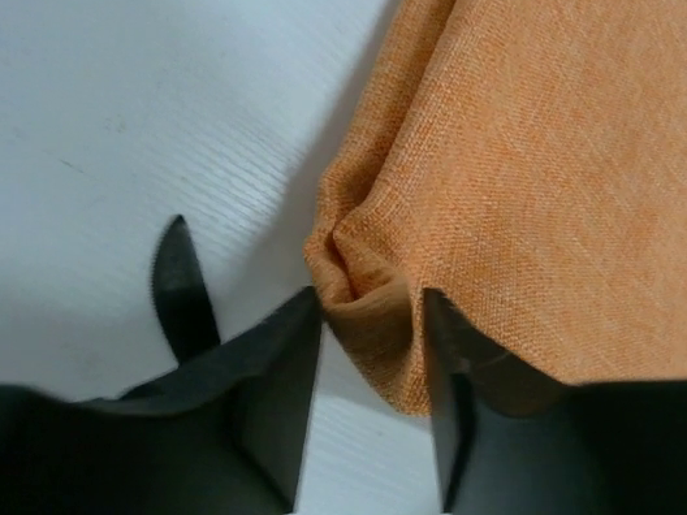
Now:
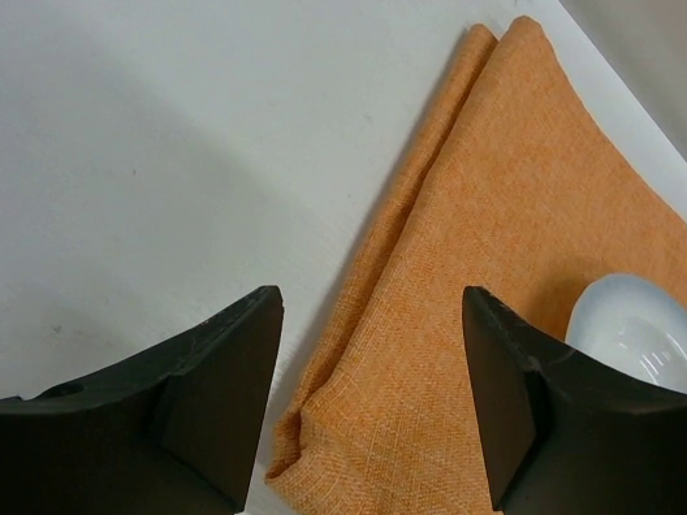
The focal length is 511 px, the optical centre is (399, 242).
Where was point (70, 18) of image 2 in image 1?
out of view
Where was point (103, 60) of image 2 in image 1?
out of view
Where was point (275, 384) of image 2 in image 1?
[288, 200]
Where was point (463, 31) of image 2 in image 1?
out of view
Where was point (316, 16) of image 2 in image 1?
out of view
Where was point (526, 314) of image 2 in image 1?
[610, 119]
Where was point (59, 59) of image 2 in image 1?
out of view
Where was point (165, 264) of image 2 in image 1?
[102, 12]
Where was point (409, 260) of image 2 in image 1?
[475, 26]
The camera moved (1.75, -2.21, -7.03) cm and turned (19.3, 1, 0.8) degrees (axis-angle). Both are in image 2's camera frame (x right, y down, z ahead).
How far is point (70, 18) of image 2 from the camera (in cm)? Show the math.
Same point in image 1: out of view, so can't triangulate
Estimated depth ~ 22.0 cm
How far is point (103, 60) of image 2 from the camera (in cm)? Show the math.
Same point in image 1: out of view, so can't triangulate
Estimated depth ~ 22.3 cm
